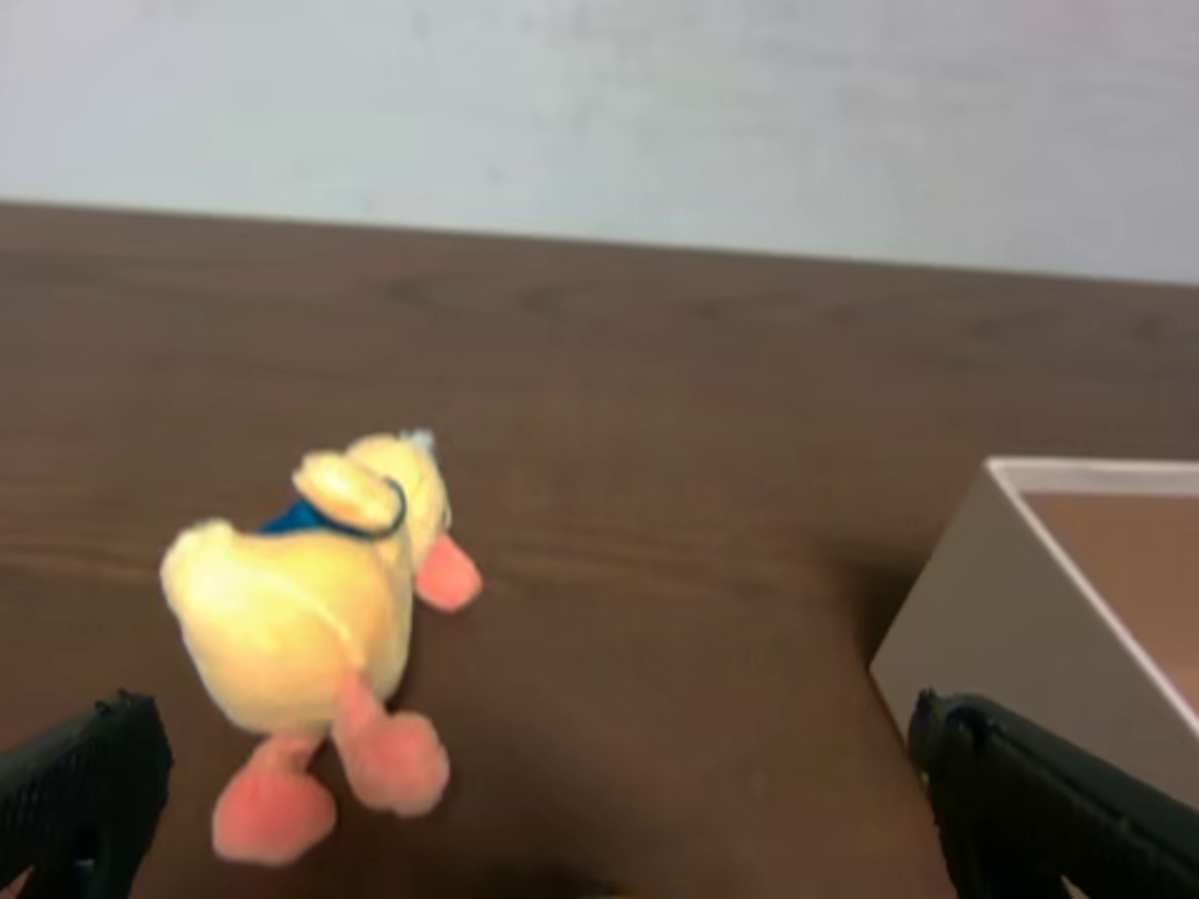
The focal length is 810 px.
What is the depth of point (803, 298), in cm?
56.0
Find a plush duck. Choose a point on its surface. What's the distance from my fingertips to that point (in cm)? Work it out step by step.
Where the fingertips would meet: pixel (529, 739), depth ≈ 9.5 cm
Plush duck: pixel (291, 590), depth ≈ 23.3 cm
Ahead = object depth − fingertip depth = 23.3 − 9.5 = 13.8 cm
Right of the fingertips ≈ -7.0 cm
Down from the fingertips ≈ 0.6 cm
Straight-line distance = √(ahead² + right² + down²) = √(13.8² + (-7.0)² + 0.6²) = 15.5 cm
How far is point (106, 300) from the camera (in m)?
0.464
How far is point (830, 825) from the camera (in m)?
0.256
